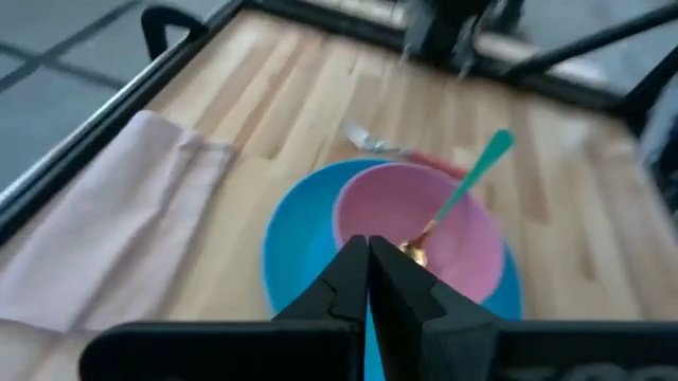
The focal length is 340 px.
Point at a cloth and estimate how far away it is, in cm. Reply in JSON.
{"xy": [95, 255], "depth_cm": 30.1}
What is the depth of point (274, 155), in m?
0.430
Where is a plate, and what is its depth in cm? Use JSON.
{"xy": [300, 252], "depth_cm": 34.8}
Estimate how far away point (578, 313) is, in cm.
36.7
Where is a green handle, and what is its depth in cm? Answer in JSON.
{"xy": [500, 143], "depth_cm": 33.3}
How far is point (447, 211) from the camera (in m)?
0.356
